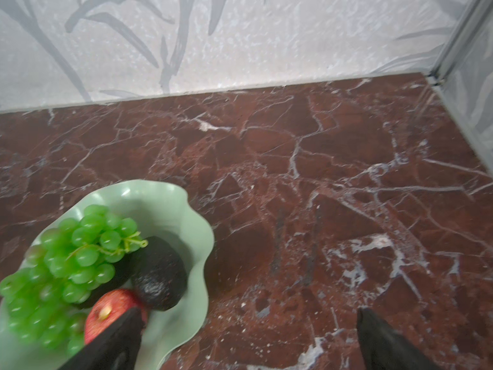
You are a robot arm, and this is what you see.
how much do we shift the wrist sideways to center the fingers on the fruit bowl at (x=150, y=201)
Measure in millimetres.
Left 125 millimeters
Estimate how far the small red apple sits to the left or right of the gripper tips. Measure in millimetres.
Left 140 millimeters
find the forward offset of the fruit bowl from the fingertips along the gripper's pointing direction
Measure in millimetres.
~196 millimeters
